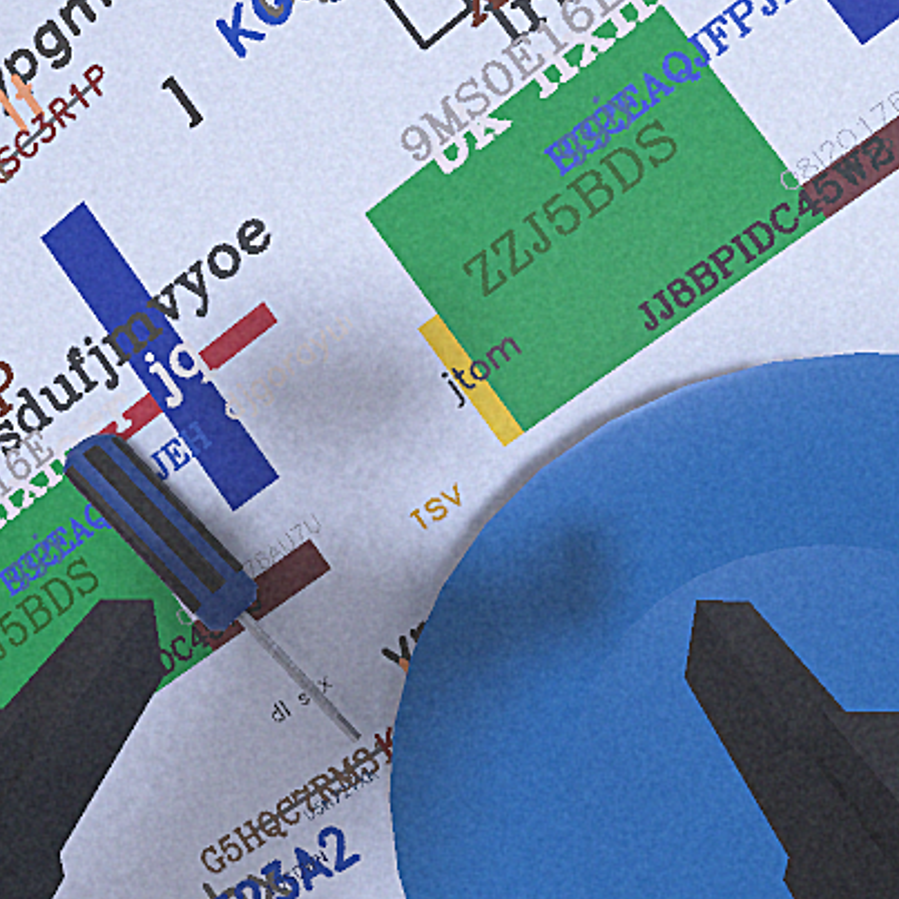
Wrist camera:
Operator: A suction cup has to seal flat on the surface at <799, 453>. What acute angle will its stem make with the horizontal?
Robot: 77°
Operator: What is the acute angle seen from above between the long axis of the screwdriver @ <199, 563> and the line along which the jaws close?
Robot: 45°
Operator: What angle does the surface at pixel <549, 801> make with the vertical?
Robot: 73°
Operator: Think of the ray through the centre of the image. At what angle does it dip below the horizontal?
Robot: 82°
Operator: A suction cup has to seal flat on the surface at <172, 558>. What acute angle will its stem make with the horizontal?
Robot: 82°
